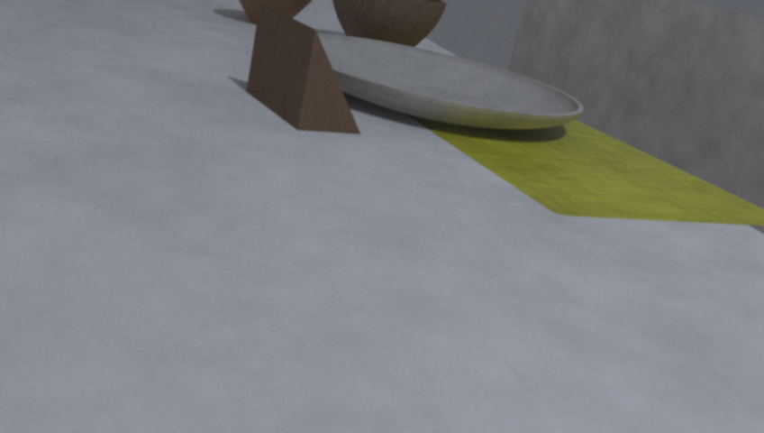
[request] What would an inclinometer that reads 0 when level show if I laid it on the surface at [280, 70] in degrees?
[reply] 90
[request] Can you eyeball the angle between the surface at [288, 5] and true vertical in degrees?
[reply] 37
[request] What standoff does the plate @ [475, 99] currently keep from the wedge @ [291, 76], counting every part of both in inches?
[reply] 0.8
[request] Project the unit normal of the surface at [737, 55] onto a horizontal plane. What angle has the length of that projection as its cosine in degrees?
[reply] 0
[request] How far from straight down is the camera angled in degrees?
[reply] 70
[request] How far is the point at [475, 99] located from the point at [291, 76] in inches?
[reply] 10.6
